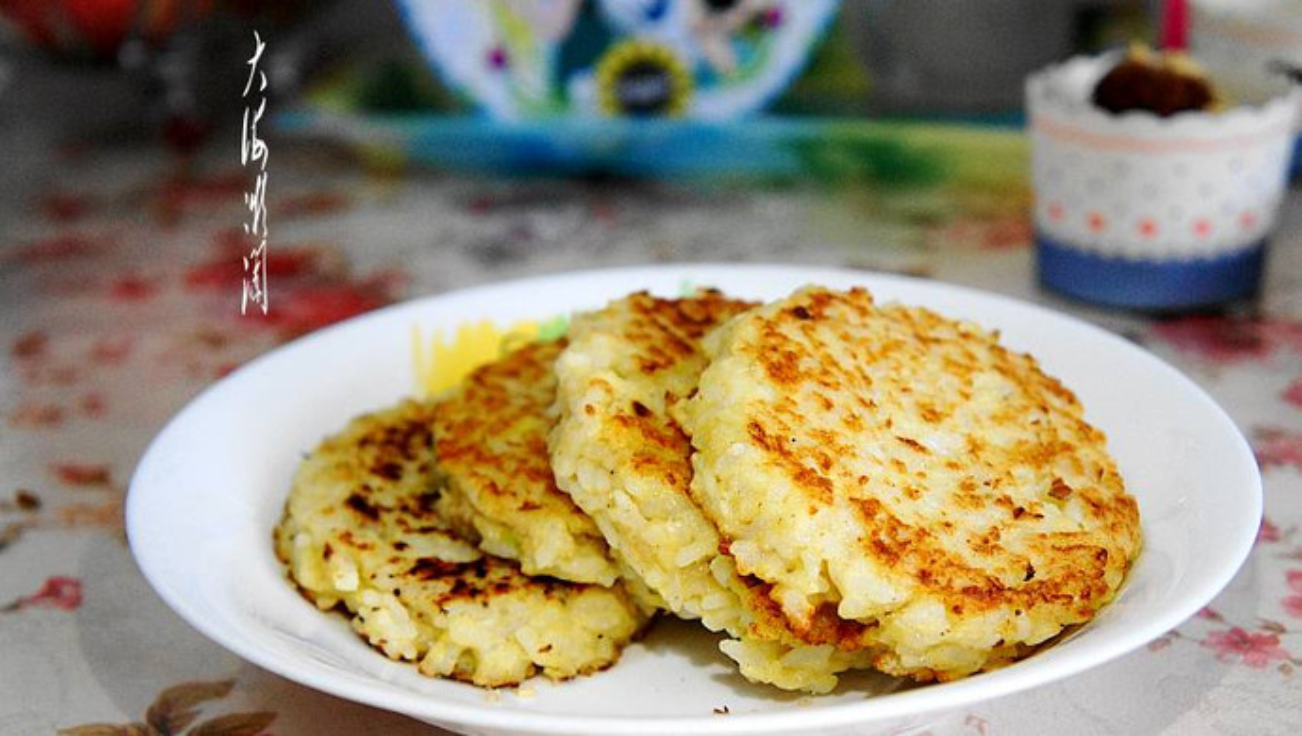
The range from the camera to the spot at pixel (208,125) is 0.75 m.
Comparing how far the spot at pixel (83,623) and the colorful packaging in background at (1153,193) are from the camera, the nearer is the spot at pixel (83,623).
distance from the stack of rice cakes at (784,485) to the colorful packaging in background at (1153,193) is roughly 0.21 m
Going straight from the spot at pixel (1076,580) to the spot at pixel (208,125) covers 0.45 m.
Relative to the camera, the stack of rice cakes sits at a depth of 0.38 m.
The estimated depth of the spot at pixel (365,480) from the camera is 0.43 m.
